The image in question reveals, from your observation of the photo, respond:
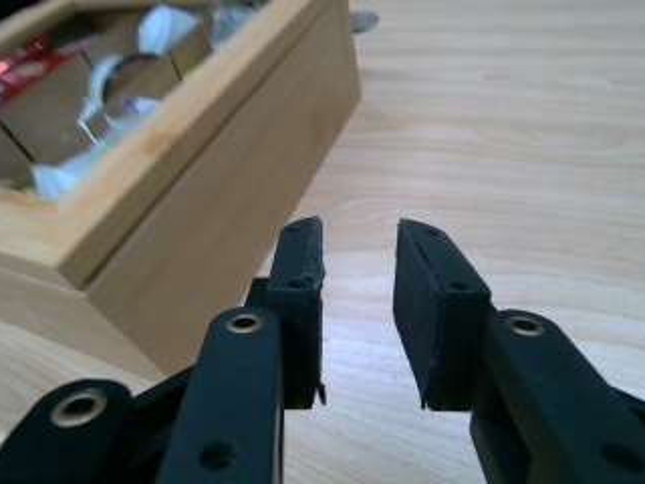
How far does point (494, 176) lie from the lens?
0.24 m

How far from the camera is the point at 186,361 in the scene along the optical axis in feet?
0.61

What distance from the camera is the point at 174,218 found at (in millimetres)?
164

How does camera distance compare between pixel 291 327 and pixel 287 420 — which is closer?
pixel 291 327

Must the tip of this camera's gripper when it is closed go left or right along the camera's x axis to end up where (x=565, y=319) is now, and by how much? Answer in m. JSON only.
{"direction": "right", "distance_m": 0.090}

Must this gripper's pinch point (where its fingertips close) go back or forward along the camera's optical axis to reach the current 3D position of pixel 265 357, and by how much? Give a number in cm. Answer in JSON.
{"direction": "back", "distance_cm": 4.9}

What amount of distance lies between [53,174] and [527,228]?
0.708 feet

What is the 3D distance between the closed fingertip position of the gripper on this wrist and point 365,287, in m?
0.10

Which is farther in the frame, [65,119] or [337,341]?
[65,119]

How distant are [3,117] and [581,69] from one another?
0.35 meters

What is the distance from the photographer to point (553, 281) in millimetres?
190

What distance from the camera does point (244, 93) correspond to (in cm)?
18.8

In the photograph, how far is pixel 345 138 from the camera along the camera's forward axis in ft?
0.94

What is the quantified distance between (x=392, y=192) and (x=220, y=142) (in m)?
0.10

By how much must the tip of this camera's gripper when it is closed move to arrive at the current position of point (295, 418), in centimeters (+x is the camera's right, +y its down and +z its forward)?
(-2.0, 6.3, 6.0)

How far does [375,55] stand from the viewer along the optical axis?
351 mm

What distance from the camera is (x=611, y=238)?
198 mm

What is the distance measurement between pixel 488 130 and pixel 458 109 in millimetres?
29

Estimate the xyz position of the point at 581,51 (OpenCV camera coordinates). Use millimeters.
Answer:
(180, -132, 301)

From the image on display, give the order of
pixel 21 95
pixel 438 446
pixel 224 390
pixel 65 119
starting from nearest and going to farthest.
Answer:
1. pixel 224 390
2. pixel 438 446
3. pixel 21 95
4. pixel 65 119

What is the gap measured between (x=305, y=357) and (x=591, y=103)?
0.27 metres

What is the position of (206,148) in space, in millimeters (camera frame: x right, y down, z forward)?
(-46, -37, 173)

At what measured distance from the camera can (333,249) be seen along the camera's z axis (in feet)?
0.74

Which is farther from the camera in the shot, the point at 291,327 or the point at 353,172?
the point at 353,172

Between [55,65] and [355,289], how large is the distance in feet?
0.74

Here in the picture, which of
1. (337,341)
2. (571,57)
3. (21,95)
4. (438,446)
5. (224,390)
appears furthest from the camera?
(571,57)

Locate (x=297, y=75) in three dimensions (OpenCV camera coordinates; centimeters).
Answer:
(-1.3, -8.6, 22.6)
